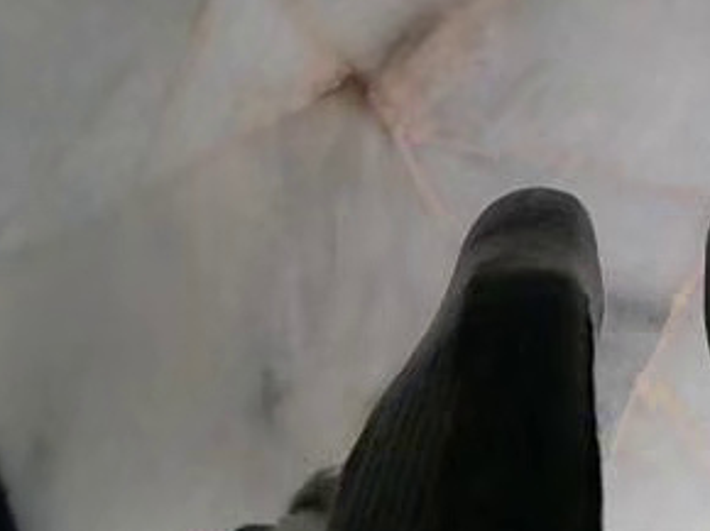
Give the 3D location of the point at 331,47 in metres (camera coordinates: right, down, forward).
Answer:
(-0.016, -0.154, 0.701)

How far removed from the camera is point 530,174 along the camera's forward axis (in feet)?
2.188

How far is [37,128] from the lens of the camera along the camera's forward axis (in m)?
0.737

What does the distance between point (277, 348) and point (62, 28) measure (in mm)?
284

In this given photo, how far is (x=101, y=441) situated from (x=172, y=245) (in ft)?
0.450

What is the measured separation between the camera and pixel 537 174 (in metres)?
0.666

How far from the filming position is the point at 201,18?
2.368ft

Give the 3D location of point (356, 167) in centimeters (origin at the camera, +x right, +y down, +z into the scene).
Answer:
(0.2, -6.8, 69.0)

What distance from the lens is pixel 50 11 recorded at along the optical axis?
0.747 m

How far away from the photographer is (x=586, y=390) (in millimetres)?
67

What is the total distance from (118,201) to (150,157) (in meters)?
0.037

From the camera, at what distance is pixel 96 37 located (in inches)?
29.00

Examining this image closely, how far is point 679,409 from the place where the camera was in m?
0.639

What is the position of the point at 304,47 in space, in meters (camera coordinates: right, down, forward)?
(-0.034, -0.155, 0.705)

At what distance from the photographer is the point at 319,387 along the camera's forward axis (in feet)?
2.239

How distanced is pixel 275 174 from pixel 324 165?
3.5 cm

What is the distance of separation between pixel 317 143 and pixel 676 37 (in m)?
0.262
